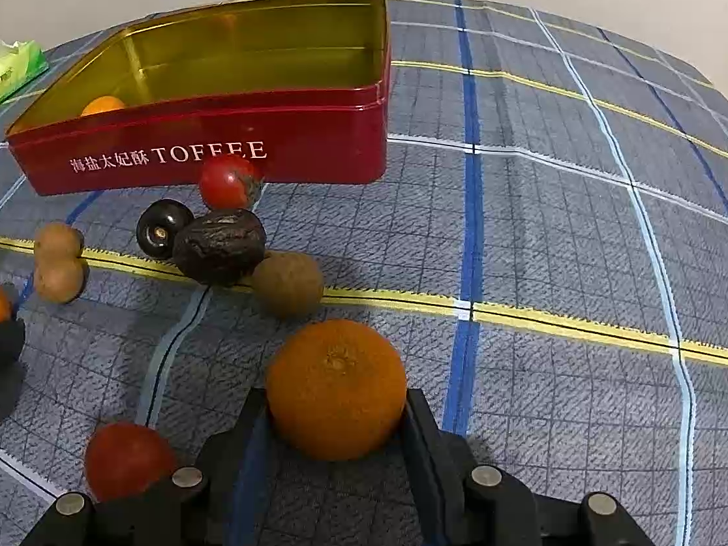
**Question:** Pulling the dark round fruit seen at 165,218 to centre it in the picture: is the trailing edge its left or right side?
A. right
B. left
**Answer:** B

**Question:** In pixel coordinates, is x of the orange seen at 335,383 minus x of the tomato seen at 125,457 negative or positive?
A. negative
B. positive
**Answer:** B

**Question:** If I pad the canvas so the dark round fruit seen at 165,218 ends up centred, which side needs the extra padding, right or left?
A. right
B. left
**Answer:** B

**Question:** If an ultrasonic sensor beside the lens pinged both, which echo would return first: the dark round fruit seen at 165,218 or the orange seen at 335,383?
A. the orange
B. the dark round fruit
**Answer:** A

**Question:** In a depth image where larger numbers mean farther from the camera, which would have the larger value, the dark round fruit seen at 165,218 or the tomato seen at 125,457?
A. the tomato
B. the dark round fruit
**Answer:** B

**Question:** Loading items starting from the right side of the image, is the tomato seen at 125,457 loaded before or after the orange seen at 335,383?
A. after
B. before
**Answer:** A

